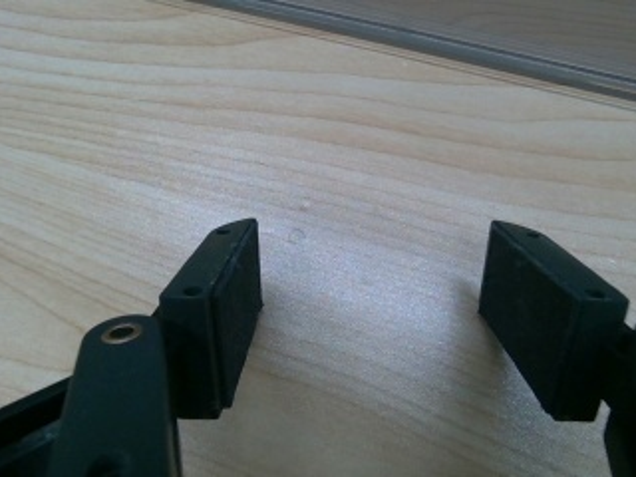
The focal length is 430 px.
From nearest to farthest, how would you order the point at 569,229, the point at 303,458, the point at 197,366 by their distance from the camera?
the point at 197,366
the point at 303,458
the point at 569,229

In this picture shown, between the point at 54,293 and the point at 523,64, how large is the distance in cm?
16.7

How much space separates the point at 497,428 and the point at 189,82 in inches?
5.56

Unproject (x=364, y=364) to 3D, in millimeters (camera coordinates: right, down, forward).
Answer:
(12, 31, 107)

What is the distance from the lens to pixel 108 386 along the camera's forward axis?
54 millimetres

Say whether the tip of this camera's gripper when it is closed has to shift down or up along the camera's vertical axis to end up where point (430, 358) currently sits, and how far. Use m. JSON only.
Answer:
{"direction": "down", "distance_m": 0.024}

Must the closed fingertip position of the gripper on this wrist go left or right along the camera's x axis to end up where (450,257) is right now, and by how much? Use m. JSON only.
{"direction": "right", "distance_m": 0.023}

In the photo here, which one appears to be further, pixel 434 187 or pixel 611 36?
pixel 611 36

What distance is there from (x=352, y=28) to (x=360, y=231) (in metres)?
0.086

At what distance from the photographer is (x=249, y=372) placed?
0.107m

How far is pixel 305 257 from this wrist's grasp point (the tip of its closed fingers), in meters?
0.019

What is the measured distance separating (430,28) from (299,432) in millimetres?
146

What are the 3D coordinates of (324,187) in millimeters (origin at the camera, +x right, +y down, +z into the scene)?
(2, -15, 130)

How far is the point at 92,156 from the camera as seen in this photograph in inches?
5.42

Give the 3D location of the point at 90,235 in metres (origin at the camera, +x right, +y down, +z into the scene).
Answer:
(-0.064, -0.001, 0.125)

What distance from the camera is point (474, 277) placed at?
117 mm

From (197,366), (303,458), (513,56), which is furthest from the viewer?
(513,56)

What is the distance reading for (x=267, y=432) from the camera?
10.0cm

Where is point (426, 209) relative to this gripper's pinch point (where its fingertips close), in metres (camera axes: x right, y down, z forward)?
(0.018, -0.015, 0.014)

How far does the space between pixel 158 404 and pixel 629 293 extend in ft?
0.397

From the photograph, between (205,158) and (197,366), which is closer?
(197,366)

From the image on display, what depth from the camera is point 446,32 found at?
0.160 meters

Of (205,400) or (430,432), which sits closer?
(205,400)

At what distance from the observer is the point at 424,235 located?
0.401ft

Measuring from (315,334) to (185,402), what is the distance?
44 mm

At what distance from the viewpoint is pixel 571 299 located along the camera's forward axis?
0.218 feet

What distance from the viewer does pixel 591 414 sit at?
0.228 feet
